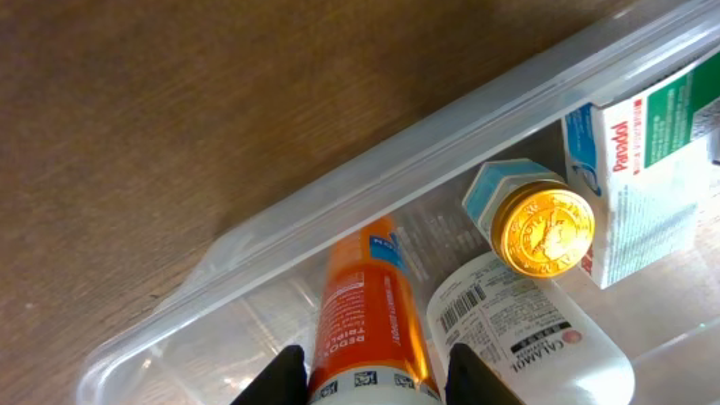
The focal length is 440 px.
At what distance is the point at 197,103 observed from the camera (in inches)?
8.10

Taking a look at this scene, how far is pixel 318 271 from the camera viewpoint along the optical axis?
23.2 cm

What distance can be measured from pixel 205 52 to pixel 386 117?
0.086 meters

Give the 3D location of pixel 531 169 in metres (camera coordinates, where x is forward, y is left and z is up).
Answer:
(0.186, -0.074, 0.014)

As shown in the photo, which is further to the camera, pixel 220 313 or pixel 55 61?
pixel 220 313

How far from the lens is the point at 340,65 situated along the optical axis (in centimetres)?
20.3

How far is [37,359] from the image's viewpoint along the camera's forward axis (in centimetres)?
24.1

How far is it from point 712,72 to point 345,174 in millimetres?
144

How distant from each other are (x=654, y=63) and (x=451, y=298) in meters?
0.129

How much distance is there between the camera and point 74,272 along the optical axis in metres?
0.228

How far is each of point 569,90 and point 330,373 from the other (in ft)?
0.322

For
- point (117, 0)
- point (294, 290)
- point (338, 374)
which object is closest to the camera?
point (338, 374)

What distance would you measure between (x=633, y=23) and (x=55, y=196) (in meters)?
0.285

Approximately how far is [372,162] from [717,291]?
0.724 ft

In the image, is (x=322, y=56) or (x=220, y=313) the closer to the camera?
(x=322, y=56)

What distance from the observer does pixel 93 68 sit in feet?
0.656

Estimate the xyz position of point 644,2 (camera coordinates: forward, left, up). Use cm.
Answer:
(19.8, -13.2, 9.3)

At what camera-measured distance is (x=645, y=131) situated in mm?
140

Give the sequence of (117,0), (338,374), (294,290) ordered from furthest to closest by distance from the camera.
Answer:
(294,290)
(117,0)
(338,374)

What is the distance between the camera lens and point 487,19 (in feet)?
0.652

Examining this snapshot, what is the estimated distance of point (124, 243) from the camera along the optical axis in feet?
0.736

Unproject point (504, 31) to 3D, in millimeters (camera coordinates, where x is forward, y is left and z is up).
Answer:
(201, -67, 78)
